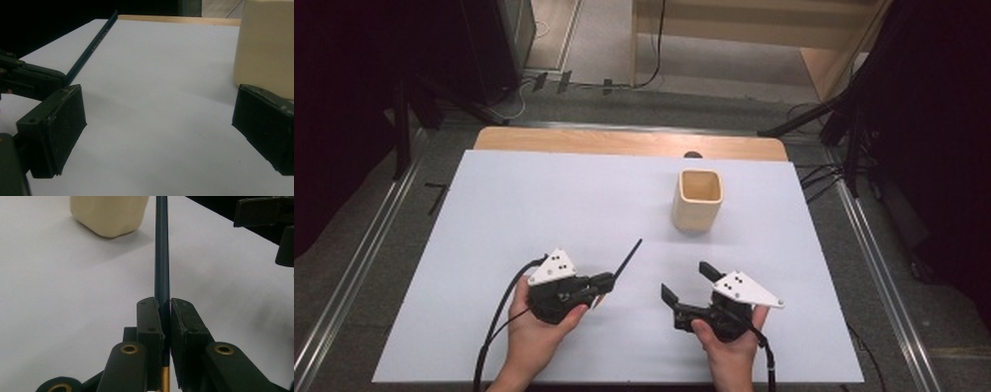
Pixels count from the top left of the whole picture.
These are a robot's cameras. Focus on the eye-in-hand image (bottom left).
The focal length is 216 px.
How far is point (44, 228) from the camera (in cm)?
27.1
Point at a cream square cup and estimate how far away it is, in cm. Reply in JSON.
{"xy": [111, 212], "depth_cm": 25.7}
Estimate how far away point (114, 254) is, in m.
0.27
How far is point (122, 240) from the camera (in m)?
0.30
